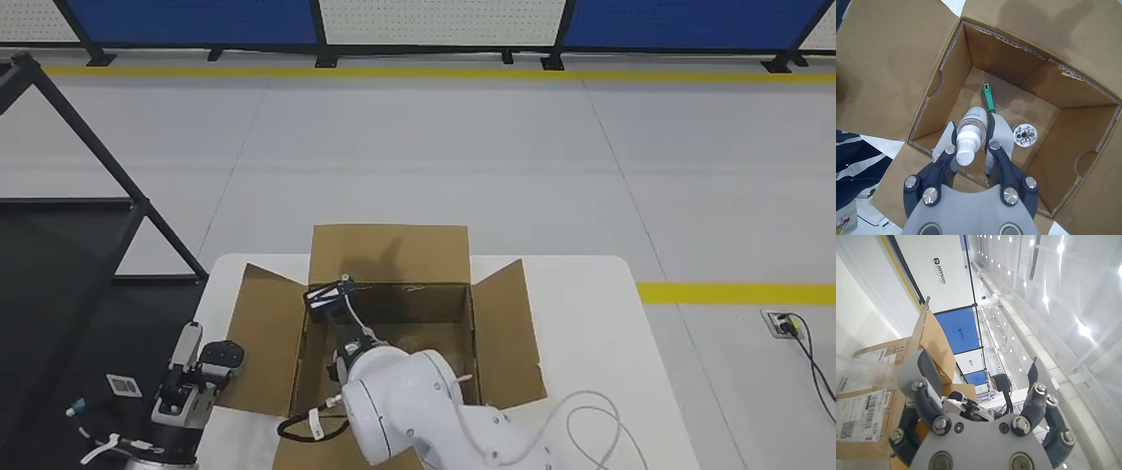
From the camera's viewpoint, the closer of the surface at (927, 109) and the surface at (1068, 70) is the surface at (1068, 70).
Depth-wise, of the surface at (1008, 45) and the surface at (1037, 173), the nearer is the surface at (1008, 45).
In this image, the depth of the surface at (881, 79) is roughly 0.141 m.
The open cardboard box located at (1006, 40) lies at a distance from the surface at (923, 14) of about 0.126 m.
